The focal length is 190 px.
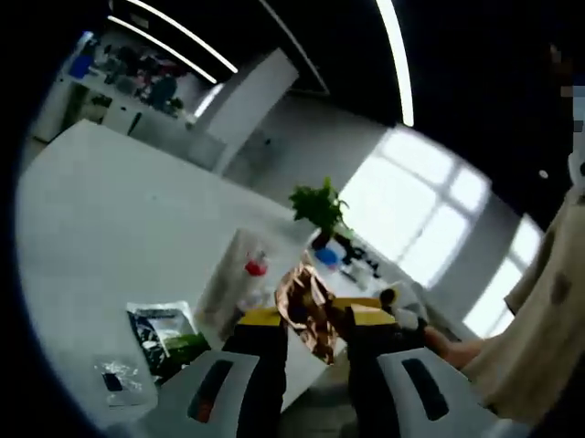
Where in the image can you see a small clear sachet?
(114, 381)

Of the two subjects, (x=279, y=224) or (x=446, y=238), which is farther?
(x=446, y=238)

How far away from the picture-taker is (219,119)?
2078 millimetres

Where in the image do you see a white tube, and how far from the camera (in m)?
[227, 275], 0.233 m

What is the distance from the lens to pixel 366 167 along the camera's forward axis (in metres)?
2.46

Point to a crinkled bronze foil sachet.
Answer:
(306, 311)

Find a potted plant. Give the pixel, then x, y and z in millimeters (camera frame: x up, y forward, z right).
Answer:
(320, 205), at (107, 1098, 51)

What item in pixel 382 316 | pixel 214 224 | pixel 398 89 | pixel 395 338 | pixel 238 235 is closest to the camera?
pixel 395 338

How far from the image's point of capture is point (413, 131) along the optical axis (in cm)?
223.4

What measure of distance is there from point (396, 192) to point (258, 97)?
226.7cm

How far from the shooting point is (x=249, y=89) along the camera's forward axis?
205.3 cm

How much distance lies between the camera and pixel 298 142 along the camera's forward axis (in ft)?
9.49

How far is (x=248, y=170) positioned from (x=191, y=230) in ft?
9.83

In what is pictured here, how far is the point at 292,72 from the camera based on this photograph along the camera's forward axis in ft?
7.28

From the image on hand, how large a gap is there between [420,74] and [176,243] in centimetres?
267.7

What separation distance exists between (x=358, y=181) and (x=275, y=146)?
1540 mm

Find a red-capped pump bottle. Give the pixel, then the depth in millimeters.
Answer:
[257,265], 287 millimeters

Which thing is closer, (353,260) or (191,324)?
(191,324)

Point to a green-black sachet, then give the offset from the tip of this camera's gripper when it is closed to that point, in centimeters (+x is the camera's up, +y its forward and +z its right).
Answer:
(166, 336), offset (-10.5, 5.4, -19.9)

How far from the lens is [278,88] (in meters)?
2.30

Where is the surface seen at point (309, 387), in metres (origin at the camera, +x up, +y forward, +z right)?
(-0.291, 0.256, -0.004)

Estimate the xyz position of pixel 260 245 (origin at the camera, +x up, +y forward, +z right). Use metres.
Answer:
(-0.030, 0.277, -0.074)

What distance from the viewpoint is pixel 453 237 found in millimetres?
1862
